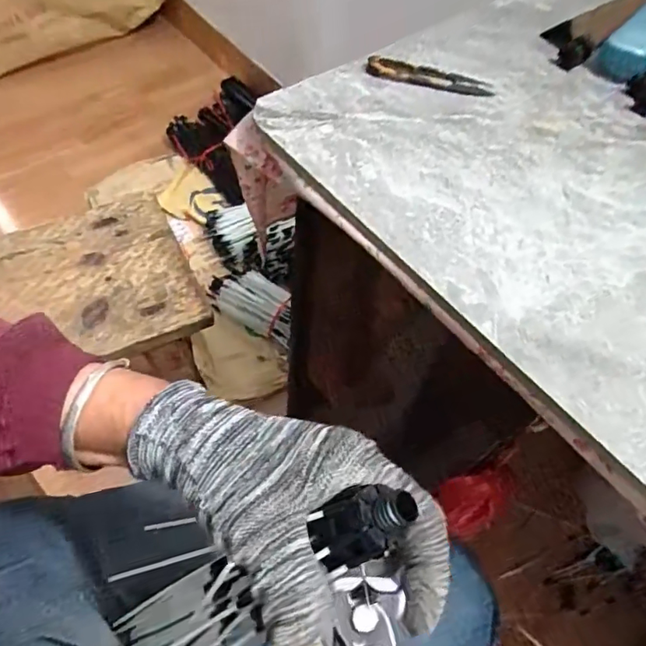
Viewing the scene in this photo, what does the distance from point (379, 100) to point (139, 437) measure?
0.371 m

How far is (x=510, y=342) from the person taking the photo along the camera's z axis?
350 mm

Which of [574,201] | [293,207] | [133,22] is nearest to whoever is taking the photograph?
[574,201]

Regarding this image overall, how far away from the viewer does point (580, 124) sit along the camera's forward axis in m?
0.481

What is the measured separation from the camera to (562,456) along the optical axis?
1104mm

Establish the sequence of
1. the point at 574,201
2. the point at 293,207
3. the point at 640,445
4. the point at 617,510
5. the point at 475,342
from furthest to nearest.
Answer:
the point at 617,510
the point at 293,207
the point at 574,201
the point at 475,342
the point at 640,445

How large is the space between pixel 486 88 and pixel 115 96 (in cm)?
160.2

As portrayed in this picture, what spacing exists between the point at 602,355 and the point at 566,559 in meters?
0.863

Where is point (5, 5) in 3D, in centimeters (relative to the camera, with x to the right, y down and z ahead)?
(-99.8, -99.8, 166.3)

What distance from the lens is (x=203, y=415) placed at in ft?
0.785

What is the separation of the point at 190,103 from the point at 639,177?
162.8 centimetres

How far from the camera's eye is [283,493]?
8.41 inches

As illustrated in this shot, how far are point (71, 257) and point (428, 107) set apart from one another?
1.618ft

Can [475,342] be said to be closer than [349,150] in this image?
Yes

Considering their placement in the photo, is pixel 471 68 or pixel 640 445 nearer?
pixel 640 445

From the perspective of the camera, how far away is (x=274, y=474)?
0.218 metres

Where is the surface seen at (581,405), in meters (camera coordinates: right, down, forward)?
(0.161, 0.051, 0.330)

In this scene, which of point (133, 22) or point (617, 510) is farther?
point (133, 22)

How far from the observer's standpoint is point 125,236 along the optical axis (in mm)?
721

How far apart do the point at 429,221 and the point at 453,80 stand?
18.4 centimetres

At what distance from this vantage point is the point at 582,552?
103.9 centimetres

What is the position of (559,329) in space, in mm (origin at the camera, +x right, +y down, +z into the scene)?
(160, 4, 359)

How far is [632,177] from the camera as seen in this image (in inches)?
17.72
